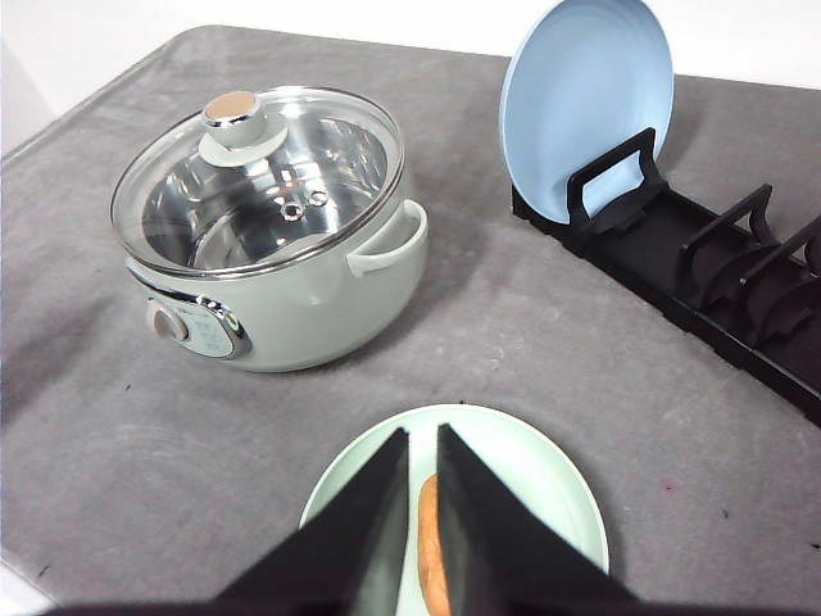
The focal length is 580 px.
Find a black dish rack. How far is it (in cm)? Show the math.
Location: (727, 259)
Opposite edges: (663, 313), (742, 199)
Size in the image = √((742 - 663)² + (313 - 199)²) = 139 px
Physical size ≈ 10.7 cm
Distance from the camera = focal length · physical size / size in the image = 580 · 10.7 / 139 = 44.6 cm
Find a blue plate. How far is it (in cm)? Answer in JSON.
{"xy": [588, 80], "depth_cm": 52.6}
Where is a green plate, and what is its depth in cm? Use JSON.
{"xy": [520, 454], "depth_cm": 41.4}
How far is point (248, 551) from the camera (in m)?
0.411
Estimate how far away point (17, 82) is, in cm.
140.0
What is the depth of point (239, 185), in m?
0.554
